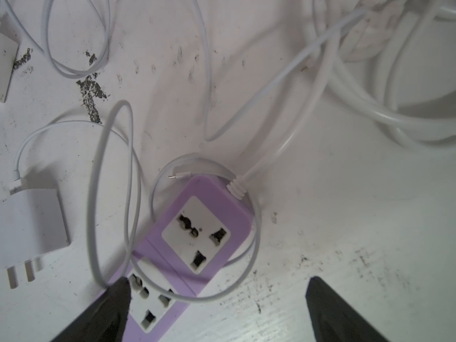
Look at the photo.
To centre the plug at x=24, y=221 in the photo, should the plug be slid right or left, as seen from the camera? Right.
Which way does the plug travel if it's shoved outward, away from the photo's middle, left or right? Left.
